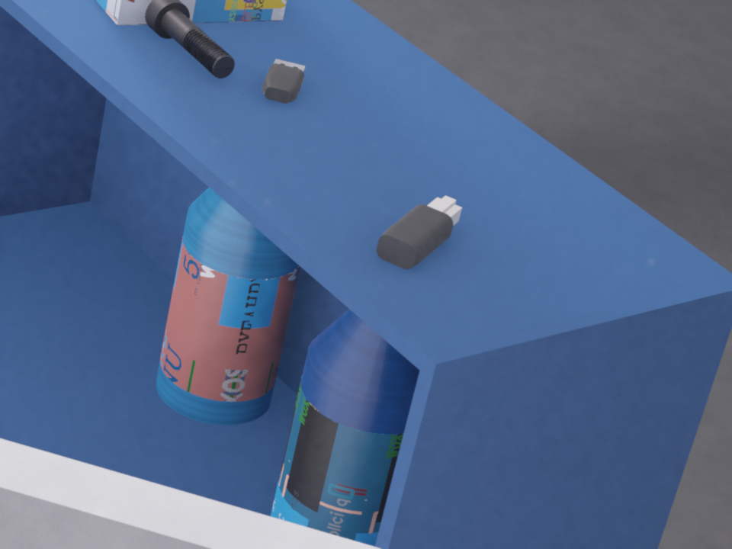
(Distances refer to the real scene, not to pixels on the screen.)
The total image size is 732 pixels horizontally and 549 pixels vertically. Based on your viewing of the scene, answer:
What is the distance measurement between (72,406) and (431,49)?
264.7 centimetres

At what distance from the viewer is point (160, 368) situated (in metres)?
1.166

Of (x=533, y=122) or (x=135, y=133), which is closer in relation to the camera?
(x=135, y=133)

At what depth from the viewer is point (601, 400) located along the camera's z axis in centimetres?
90.4

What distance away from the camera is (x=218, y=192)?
3.012 ft

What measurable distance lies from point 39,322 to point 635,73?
107.23 inches

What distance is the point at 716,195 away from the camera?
136.55 inches

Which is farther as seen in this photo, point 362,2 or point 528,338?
point 362,2

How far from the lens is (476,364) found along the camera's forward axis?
0.838 metres

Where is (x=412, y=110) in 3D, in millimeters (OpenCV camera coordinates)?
(22, -75, 1010)

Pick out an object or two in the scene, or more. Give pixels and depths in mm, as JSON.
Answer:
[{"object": "bottle", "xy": [225, 317], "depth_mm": 1122}, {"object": "plug", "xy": [418, 232], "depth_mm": 884}]

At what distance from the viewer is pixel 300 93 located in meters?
1.002

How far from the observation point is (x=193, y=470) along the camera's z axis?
3.659ft

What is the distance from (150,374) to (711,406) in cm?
182.4

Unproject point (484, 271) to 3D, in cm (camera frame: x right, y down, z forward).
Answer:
(4.8, -0.1, 89.3)

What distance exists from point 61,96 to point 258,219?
0.408 meters

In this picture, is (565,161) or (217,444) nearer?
(565,161)

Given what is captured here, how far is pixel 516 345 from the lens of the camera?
2.781 ft
